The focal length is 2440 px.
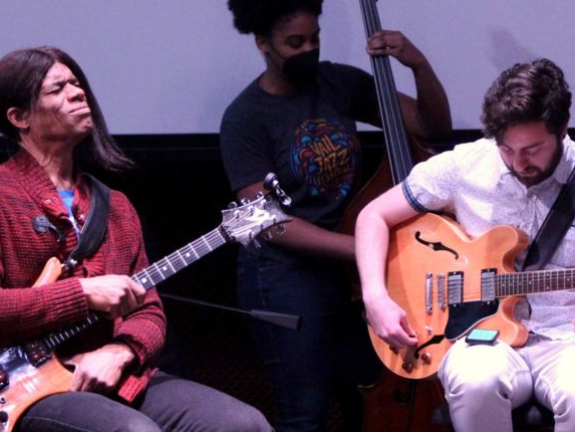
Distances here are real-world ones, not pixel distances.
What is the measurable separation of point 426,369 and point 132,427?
50.1 inches

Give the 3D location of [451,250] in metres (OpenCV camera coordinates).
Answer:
(0.48, 0.10, 7.10)

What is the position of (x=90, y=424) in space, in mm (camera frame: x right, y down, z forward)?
(-484, 513, 6013)

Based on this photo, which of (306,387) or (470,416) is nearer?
(470,416)

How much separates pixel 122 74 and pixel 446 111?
131 cm

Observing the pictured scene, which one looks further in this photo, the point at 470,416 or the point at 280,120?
the point at 280,120

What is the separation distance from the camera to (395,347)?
709cm

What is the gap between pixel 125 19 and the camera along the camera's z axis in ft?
29.0

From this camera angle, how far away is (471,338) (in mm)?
6716

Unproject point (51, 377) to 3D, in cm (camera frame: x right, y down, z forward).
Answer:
(-61, 42, 637)

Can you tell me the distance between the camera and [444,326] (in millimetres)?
7025

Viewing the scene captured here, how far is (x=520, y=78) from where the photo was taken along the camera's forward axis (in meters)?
6.76

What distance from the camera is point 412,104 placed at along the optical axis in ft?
27.2

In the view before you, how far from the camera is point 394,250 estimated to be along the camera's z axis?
7363 millimetres

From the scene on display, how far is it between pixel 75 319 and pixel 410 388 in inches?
57.9

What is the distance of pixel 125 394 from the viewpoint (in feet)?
21.2

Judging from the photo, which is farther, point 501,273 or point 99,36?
point 99,36

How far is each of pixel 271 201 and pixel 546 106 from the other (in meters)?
0.91

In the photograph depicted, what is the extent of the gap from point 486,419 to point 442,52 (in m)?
2.64

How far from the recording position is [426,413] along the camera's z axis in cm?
751

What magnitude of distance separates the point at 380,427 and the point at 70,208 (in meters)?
1.41
